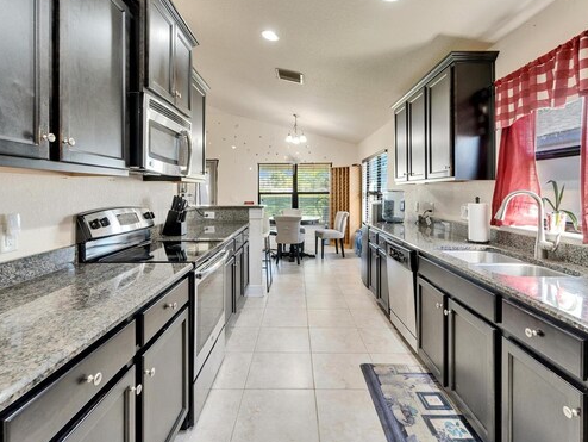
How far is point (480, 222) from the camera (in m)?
2.340
